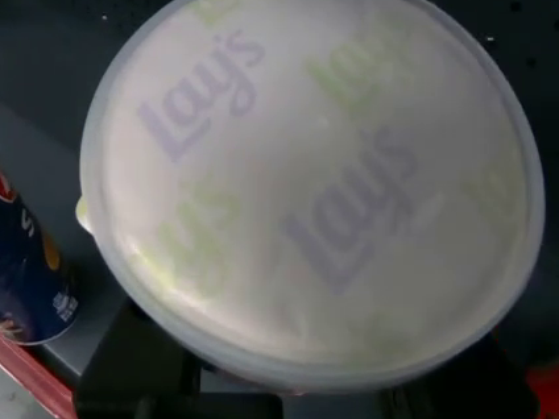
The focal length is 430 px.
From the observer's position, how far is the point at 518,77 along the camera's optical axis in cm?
26.4

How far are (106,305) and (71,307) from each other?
2.4cm

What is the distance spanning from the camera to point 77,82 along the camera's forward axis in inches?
16.49

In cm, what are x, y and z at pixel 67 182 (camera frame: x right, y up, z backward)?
(-18.1, 2.3, -35.5)

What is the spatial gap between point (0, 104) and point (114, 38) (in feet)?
0.444

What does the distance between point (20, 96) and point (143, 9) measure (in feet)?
0.485

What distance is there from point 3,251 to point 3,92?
280mm

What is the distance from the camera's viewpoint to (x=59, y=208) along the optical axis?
0.340 meters

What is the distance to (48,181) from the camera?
1.160ft

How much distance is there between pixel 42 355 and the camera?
286 mm

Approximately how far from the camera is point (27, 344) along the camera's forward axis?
0.283 meters

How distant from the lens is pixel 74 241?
32.6cm

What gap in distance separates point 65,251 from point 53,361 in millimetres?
82

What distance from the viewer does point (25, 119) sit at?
38.9 cm

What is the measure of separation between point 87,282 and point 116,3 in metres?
0.282

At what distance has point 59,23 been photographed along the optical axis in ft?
1.530

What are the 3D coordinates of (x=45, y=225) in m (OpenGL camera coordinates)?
(-0.188, -0.013, -0.331)

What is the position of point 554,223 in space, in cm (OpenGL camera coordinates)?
(18.6, -0.9, -31.3)
